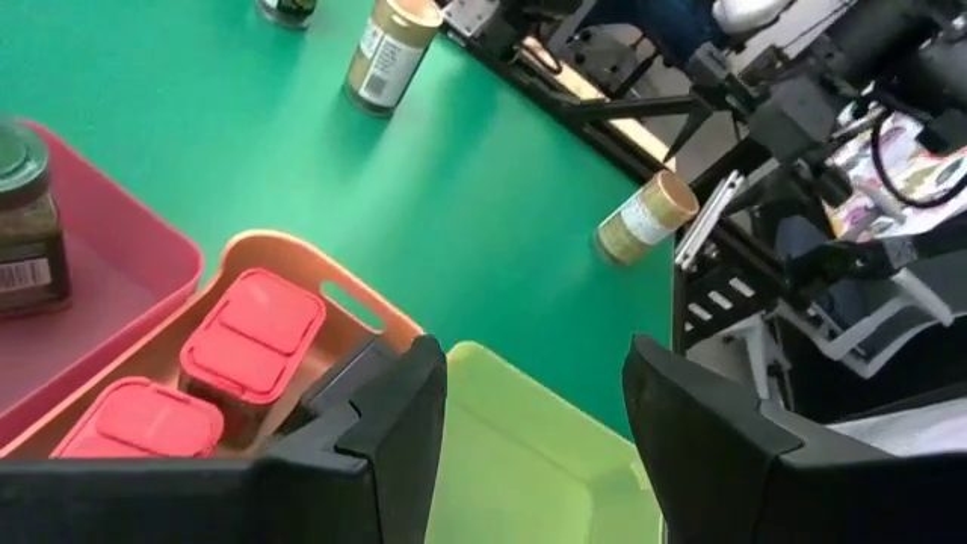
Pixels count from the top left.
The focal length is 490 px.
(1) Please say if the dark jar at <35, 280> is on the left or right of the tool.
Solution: left
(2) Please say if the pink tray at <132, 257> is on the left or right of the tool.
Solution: left
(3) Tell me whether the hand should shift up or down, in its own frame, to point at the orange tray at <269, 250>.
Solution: down
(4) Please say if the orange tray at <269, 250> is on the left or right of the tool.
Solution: left
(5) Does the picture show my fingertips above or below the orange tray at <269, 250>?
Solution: below
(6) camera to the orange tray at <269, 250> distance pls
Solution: 27.6 cm
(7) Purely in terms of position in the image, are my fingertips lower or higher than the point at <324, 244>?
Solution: lower
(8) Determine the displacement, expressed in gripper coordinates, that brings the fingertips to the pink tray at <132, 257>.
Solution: left 21.7 cm / down 3.0 cm / forward 17.0 cm
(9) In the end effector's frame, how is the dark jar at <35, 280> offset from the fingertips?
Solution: left 23.2 cm / down 2.7 cm / forward 12.4 cm
